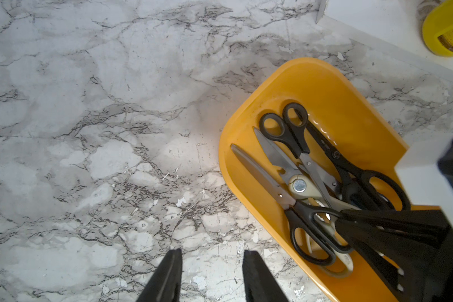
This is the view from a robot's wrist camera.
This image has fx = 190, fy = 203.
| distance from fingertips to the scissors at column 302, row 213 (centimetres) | 16.2 |
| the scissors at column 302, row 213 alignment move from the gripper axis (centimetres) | right 10.4, then down 7.0 |
